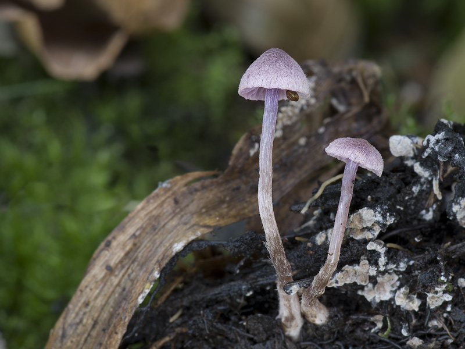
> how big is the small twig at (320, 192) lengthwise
1.1 centimetres
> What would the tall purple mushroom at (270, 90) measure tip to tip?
5.0 centimetres
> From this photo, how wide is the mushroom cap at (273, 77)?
1.1 centimetres
